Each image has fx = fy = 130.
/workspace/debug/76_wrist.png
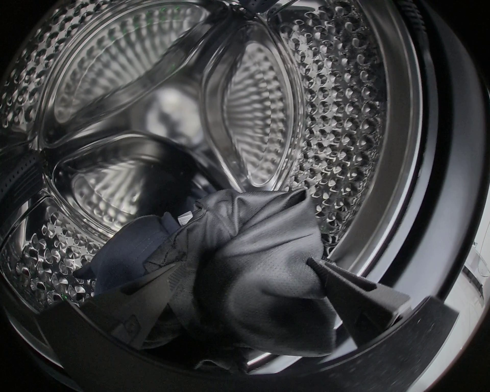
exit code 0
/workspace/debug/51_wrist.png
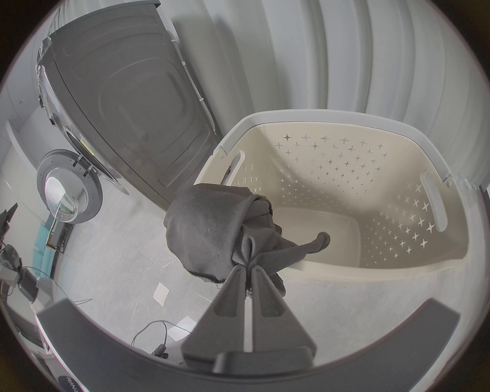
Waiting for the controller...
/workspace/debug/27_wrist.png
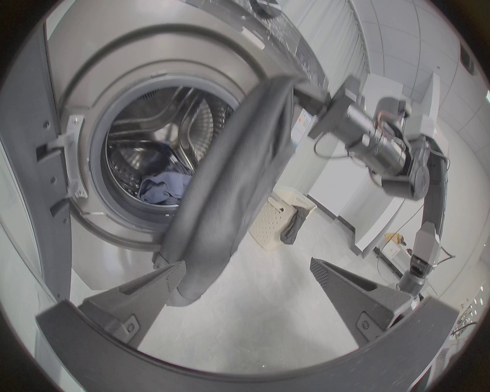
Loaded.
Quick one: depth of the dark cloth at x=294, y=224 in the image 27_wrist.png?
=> 0.626 m
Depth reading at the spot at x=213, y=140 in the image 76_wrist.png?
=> 0.190 m
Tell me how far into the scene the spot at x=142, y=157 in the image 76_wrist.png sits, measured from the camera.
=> 0.160 m
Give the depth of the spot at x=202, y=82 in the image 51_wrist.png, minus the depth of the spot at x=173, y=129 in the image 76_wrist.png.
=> 0.291 m
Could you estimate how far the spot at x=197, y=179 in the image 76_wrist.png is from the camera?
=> 0.219 m
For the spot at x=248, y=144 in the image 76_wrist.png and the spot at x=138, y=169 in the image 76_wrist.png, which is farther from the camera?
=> The spot at x=248, y=144 in the image 76_wrist.png
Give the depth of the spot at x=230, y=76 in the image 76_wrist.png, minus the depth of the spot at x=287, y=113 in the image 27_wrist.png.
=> 0.029 m
